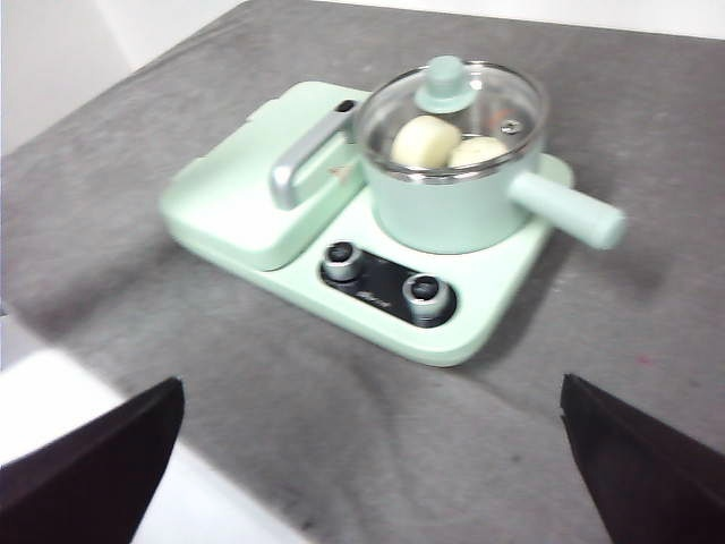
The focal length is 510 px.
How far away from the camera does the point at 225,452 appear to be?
16.55 inches

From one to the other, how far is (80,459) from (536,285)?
0.439m

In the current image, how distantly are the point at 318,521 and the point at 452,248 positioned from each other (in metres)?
0.237

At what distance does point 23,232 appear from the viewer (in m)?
0.670

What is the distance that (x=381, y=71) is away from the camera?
787 mm

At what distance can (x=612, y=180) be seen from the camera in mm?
547

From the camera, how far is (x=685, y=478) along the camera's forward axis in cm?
7.9

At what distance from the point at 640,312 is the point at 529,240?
4.41 inches

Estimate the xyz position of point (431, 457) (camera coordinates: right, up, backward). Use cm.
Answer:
(4.5, -14.2, -38.8)

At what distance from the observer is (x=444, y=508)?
0.363 meters

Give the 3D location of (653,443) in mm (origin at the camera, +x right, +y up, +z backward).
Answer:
(48, -30, -88)

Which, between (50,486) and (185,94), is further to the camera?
(185,94)

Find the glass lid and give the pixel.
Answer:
(453,108)

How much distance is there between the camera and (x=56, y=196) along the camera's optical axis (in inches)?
28.02

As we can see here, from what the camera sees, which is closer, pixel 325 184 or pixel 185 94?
pixel 325 184

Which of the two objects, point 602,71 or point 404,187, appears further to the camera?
point 602,71

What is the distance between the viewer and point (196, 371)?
47.8 cm

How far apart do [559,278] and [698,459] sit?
414 millimetres
